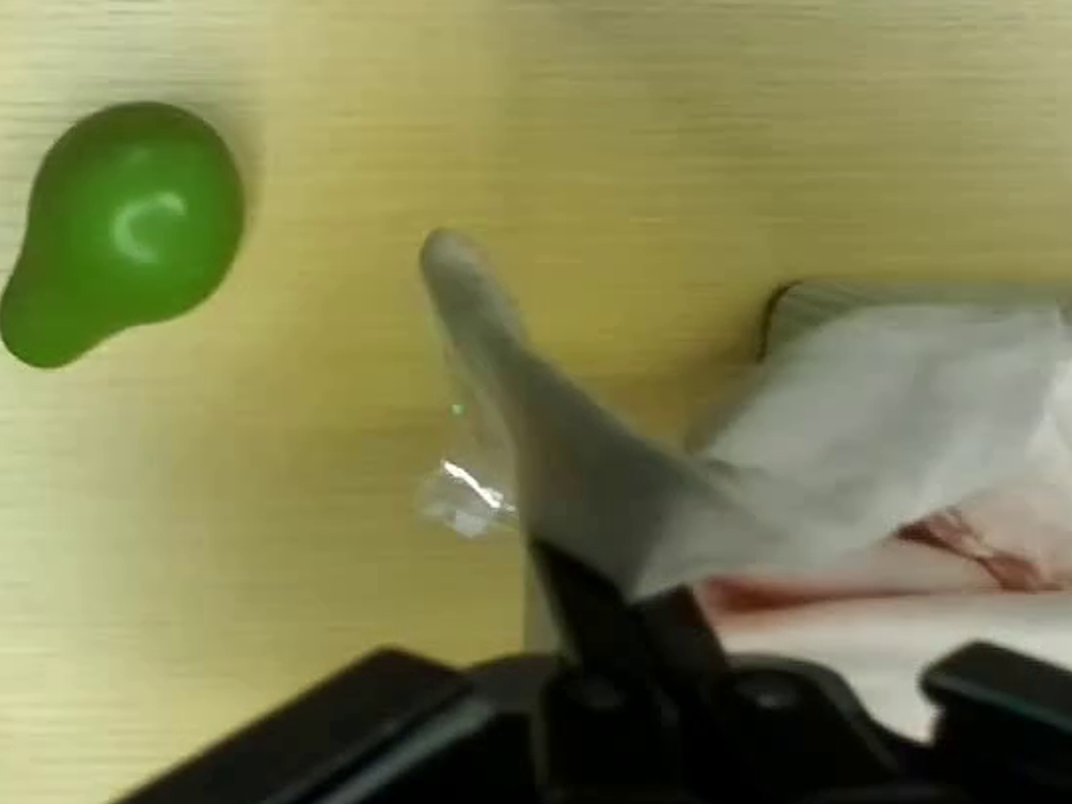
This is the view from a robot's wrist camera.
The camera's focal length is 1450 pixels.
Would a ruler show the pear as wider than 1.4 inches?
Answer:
Yes.
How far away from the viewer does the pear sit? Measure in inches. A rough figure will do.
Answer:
17 inches.
